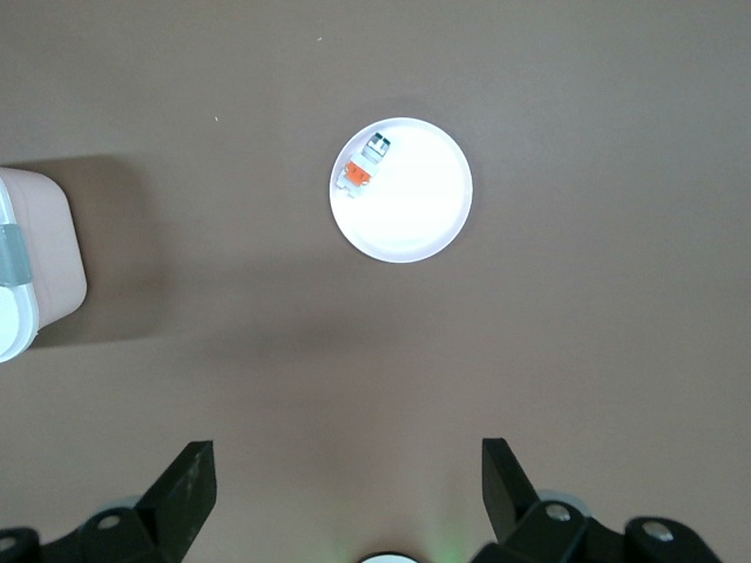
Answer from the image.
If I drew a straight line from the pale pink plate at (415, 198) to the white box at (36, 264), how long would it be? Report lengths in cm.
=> I'd say 46.2 centimetres.
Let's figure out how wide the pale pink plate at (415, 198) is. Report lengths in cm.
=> Looks like 18.6 centimetres.
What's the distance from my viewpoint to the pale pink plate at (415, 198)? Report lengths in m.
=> That's 0.602 metres.
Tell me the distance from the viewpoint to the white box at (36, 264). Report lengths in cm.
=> I'd estimate 52.1 centimetres.
